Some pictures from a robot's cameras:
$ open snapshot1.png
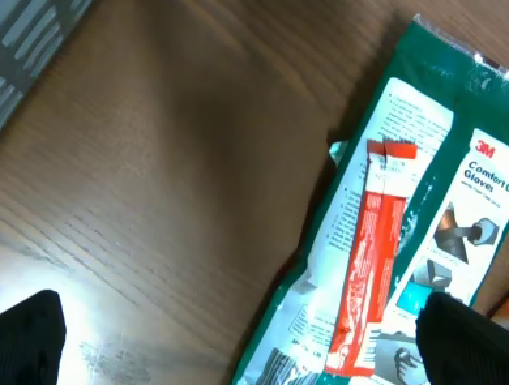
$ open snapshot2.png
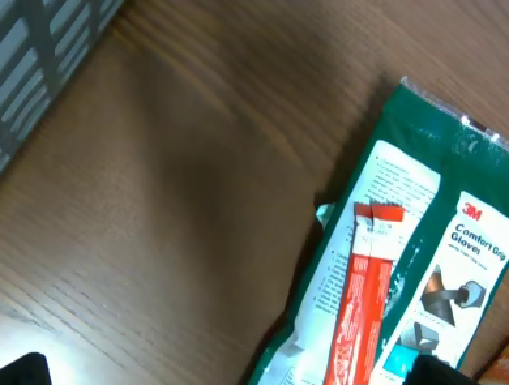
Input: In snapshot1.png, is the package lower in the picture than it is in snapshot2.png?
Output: no
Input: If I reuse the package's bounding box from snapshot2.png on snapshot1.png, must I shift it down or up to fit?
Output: up
